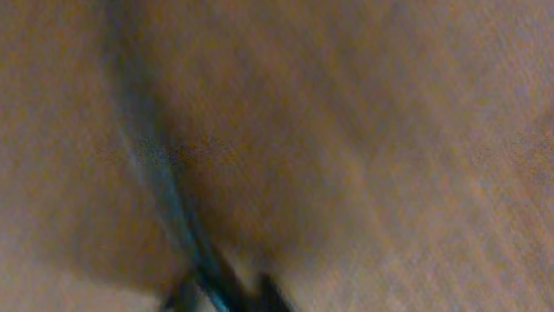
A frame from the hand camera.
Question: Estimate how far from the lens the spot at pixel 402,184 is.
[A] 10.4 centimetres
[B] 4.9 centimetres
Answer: A

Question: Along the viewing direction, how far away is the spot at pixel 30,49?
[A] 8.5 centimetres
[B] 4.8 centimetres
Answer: A

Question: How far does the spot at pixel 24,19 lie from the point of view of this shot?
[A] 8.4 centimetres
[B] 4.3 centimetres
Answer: A

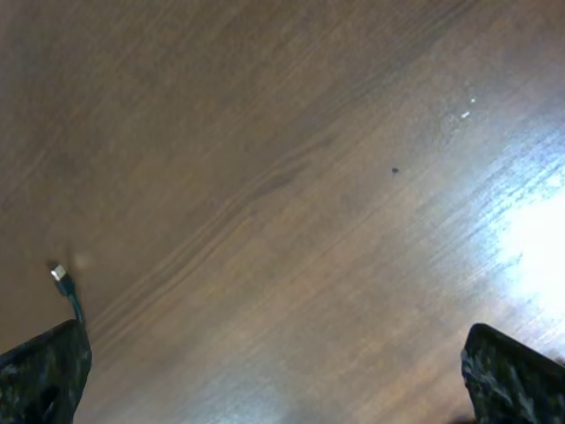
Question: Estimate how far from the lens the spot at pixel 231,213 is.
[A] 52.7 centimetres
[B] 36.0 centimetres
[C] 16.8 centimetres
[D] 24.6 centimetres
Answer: B

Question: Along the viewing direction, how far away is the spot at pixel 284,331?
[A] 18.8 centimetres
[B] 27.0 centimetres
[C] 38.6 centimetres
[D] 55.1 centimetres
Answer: C

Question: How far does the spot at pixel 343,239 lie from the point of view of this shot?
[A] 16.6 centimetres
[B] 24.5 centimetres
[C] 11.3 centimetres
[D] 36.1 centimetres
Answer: D

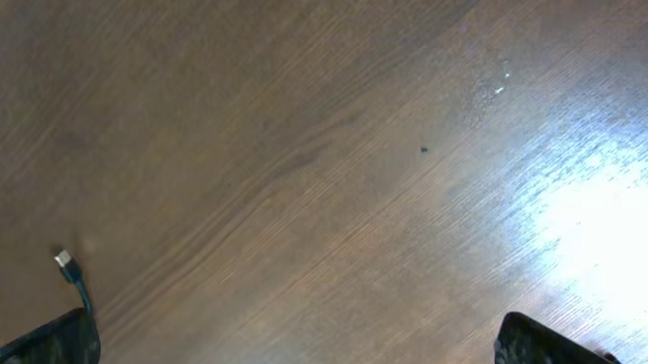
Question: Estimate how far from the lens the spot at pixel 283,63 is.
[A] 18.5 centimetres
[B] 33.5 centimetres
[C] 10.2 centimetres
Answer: B

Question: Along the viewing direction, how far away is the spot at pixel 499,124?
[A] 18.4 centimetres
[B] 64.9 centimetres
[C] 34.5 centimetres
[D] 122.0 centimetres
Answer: C

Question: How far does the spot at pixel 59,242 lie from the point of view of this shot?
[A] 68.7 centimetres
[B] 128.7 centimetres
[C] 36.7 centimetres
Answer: C

